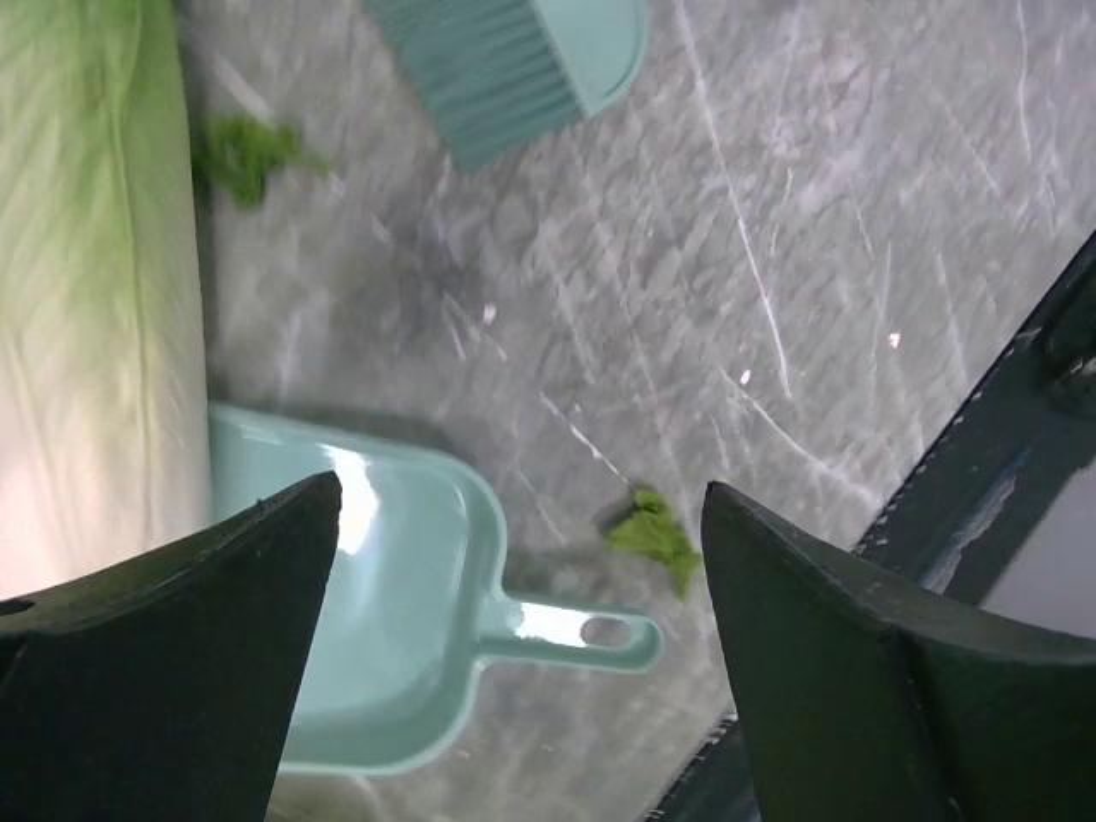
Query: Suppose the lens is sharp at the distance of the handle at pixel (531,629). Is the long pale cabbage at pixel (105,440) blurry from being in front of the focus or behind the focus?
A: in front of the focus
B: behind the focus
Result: A
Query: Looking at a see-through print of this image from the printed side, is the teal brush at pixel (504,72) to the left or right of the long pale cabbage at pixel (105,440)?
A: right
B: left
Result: A
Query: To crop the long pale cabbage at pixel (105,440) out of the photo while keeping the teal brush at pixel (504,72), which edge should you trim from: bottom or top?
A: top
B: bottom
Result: B
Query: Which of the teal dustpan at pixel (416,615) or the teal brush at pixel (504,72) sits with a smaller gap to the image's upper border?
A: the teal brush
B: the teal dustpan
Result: A
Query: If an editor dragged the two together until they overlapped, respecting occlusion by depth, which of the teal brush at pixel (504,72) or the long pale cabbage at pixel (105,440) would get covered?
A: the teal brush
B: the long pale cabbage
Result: A
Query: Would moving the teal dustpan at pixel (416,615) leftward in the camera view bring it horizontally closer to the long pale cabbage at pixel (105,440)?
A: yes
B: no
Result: A
